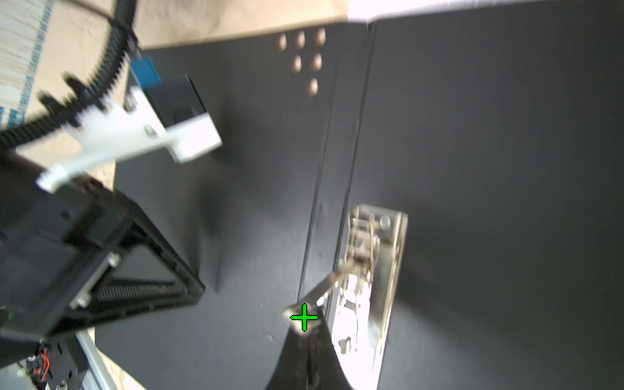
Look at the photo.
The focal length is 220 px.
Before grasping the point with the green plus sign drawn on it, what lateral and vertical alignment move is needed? Aiming the tool tip at the point with the green plus sign drawn on it without moving forward requires 0.1 cm left and 1.2 cm up.
